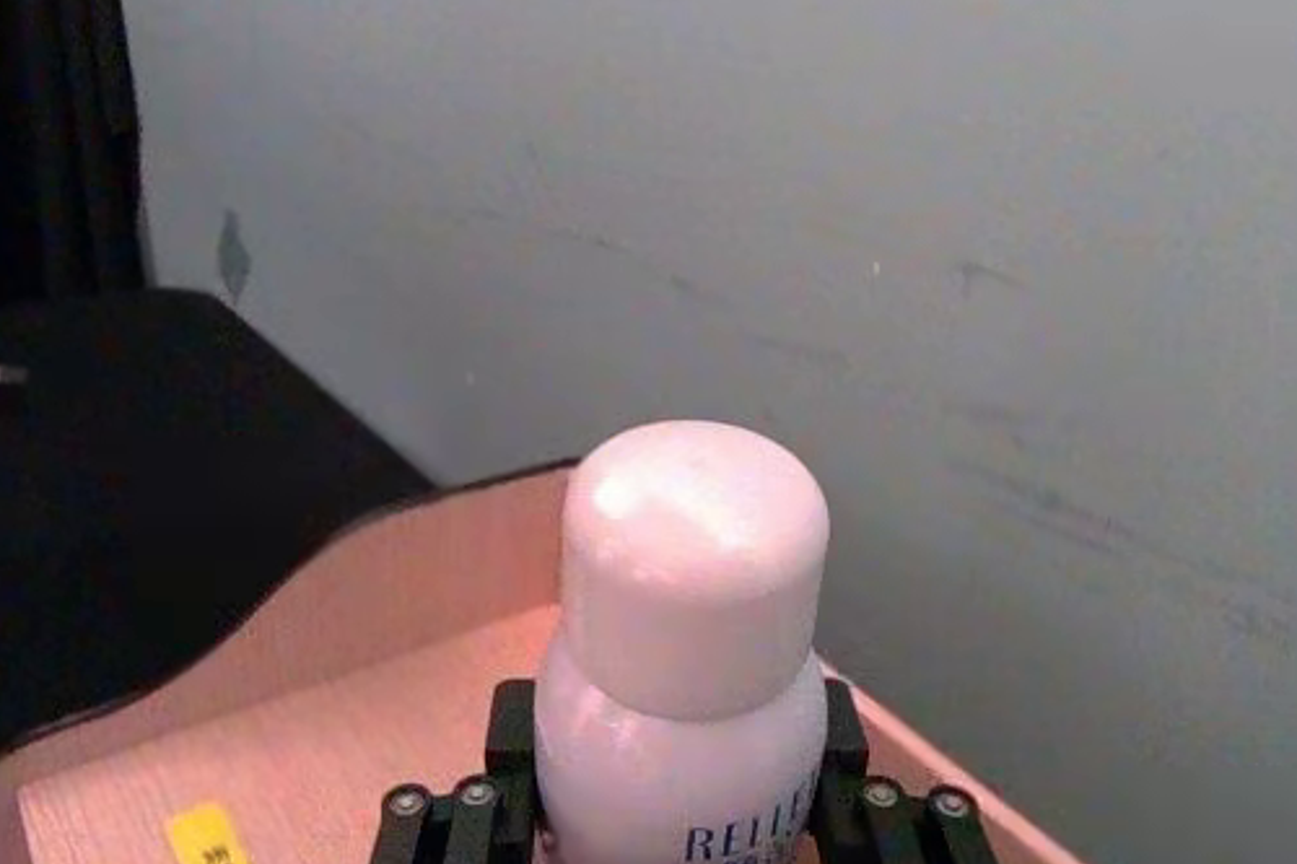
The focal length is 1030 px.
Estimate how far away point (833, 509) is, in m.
0.365
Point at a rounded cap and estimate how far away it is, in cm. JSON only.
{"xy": [691, 522], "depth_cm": 12.0}
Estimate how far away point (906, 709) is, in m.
0.359
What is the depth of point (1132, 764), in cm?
29.6
